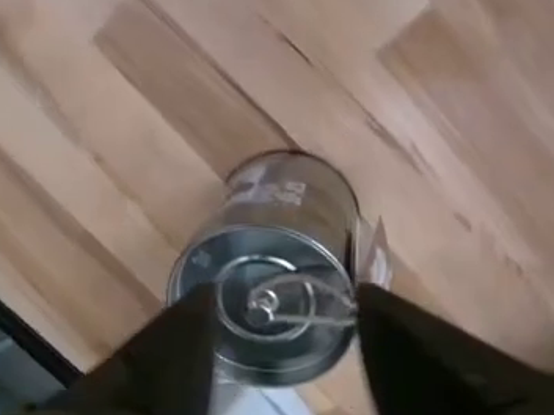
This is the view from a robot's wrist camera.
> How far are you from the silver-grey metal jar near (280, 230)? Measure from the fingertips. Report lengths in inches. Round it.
Roughly 3 in.
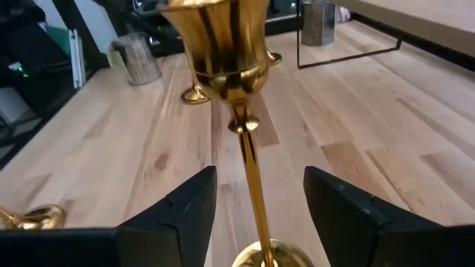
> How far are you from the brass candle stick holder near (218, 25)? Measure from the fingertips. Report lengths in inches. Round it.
Roughly 3 in.
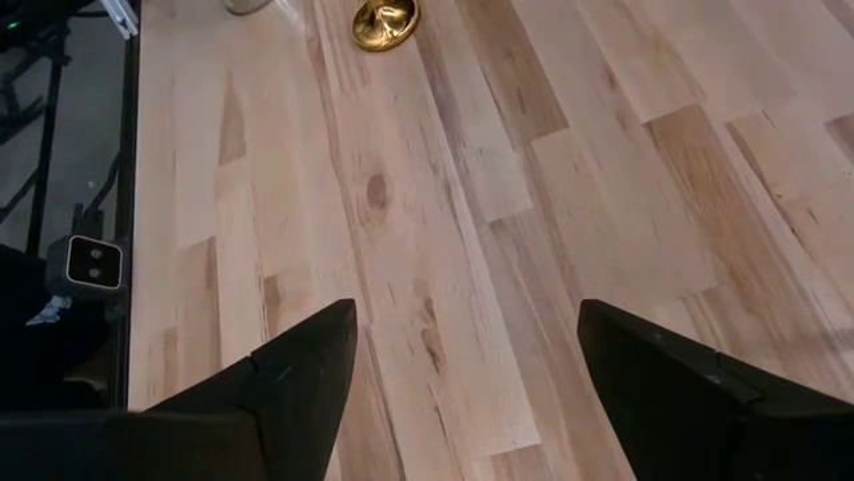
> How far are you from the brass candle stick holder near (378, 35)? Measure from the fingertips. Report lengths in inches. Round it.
Roughly 14 in.
